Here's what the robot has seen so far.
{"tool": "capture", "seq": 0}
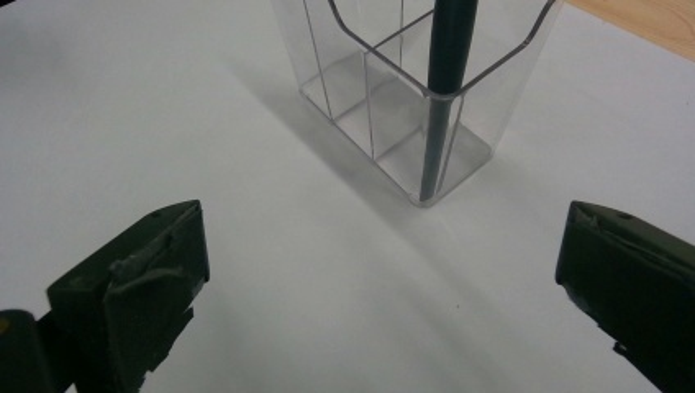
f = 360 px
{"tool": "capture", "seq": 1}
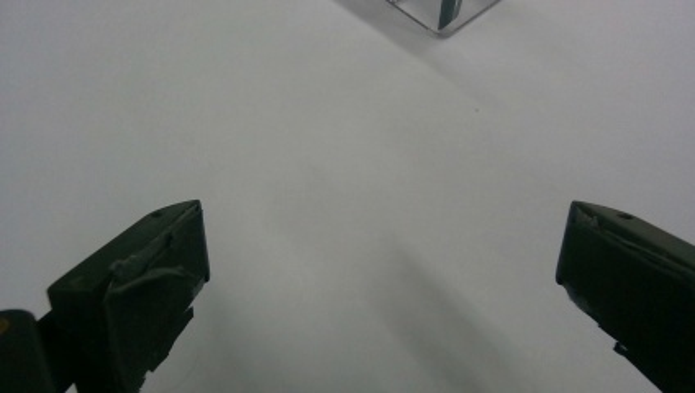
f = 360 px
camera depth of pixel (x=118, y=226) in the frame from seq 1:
17.6 cm.
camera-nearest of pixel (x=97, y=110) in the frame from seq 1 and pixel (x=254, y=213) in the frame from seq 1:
Pixel (x=254, y=213) in the frame from seq 1.
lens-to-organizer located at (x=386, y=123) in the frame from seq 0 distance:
16.4 cm.
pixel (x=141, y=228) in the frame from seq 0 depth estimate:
7.4 cm.
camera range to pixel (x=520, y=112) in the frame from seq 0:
21.8 cm.
